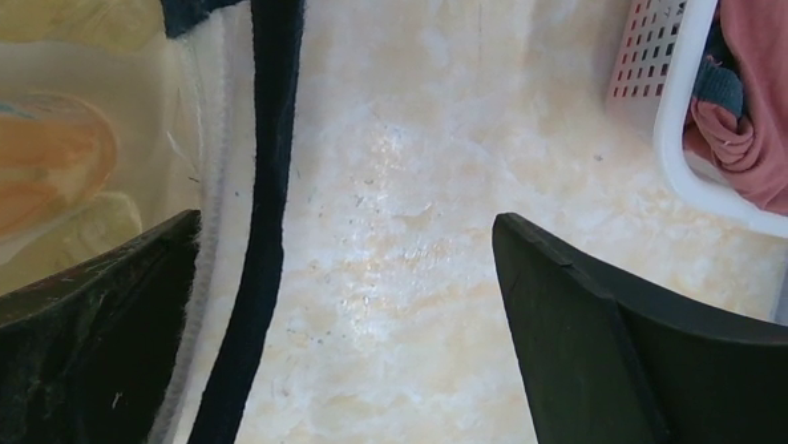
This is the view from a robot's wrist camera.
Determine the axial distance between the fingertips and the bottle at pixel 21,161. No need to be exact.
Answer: Roughly 3cm.
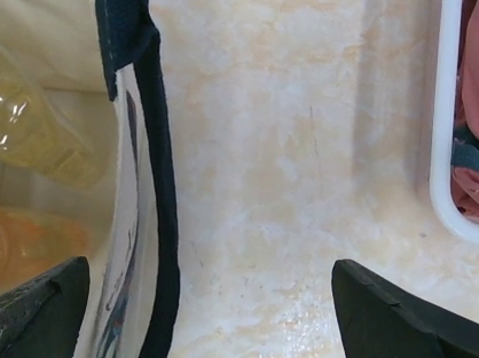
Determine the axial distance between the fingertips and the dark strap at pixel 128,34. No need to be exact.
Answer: Roughly 6cm.
